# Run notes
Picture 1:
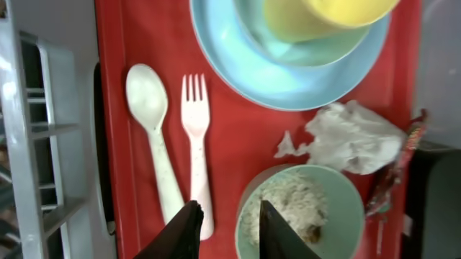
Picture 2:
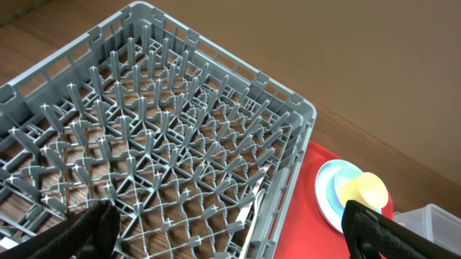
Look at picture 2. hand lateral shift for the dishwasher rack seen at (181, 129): 4.4in left.
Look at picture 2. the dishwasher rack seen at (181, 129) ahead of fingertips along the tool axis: 15.4in.
